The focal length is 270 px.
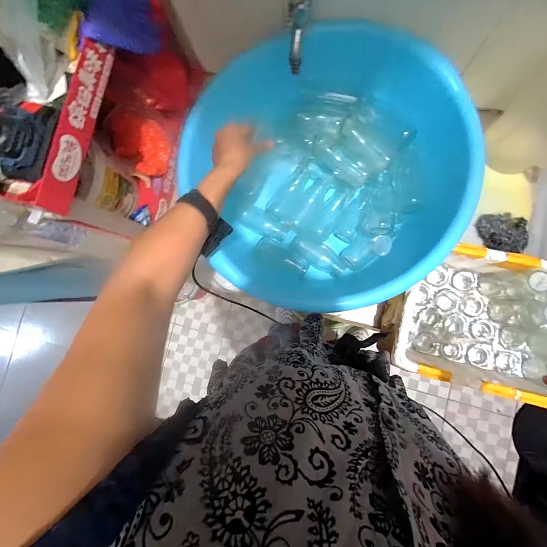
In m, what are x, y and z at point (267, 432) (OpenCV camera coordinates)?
(-0.004, 0.117, 0.197)

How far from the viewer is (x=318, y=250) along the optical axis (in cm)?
67.7

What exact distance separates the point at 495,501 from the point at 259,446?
172mm

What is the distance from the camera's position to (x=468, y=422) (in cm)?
129.1

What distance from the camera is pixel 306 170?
2.278ft

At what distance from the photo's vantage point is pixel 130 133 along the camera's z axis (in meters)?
0.695

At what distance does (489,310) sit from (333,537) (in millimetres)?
677

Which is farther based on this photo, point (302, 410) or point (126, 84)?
point (126, 84)

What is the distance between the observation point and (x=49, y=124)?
0.421 meters

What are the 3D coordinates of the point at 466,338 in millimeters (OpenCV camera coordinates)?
(453, 153, 628)

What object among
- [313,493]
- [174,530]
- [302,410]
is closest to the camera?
[174,530]

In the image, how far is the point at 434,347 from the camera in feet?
2.079

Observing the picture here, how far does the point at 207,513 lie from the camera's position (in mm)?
146

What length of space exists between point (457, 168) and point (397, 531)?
1.884 feet

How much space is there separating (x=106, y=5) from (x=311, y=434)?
2.307ft

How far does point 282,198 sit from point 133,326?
507 millimetres

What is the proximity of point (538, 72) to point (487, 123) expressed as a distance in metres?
0.135

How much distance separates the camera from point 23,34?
1.254 feet

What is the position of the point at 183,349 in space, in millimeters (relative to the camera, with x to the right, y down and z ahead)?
(-514, 431, 1515)

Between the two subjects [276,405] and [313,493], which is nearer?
[313,493]

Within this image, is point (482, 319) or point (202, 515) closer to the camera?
point (202, 515)

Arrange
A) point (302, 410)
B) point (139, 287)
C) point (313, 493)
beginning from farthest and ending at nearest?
point (139, 287) → point (302, 410) → point (313, 493)

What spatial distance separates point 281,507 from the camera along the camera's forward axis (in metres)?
0.150
